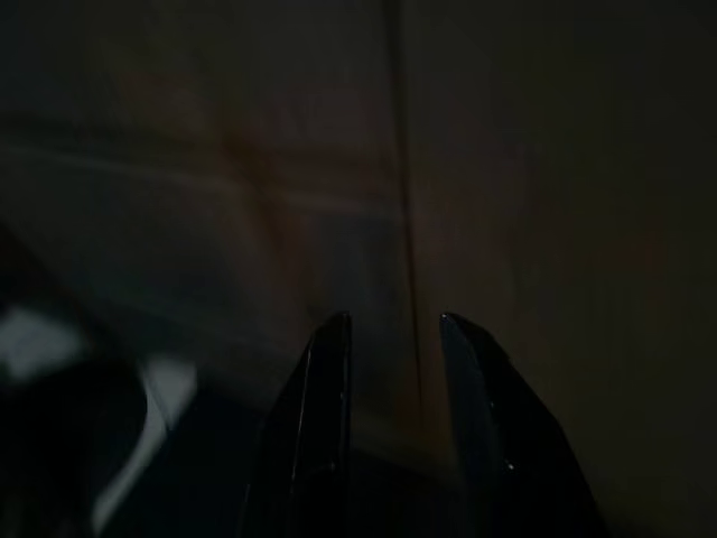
How far is the spot at 440,261 away from the spot at 353,129? Measure in cm.
Answer:
Roughly 9.3 cm
If I'm looking through this camera, how far away is the spot at 304,198? Measure in cm.
Answer:
Roughly 27.3 cm
Say how far the spot at 398,156 is from the spot at 304,198. Measure in cm.
Answer:
Roughly 7.3 cm
How far off is the spot at 353,161 from the spot at 240,216? Measure in cm.
Answer:
Roughly 11.0 cm
